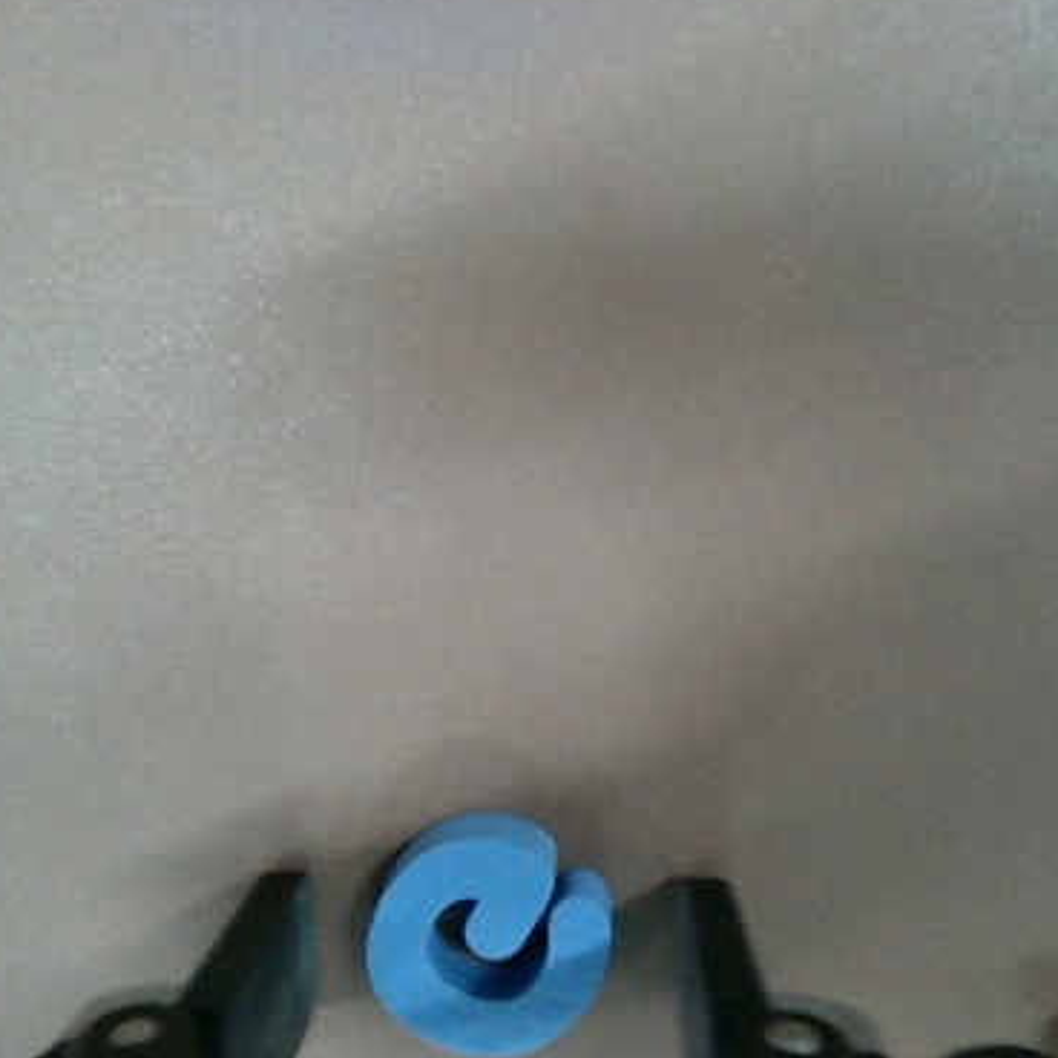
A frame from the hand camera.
Query: How wide is the small blue foam letter, so I know how far to open the claw?
Result: about 3.2 cm
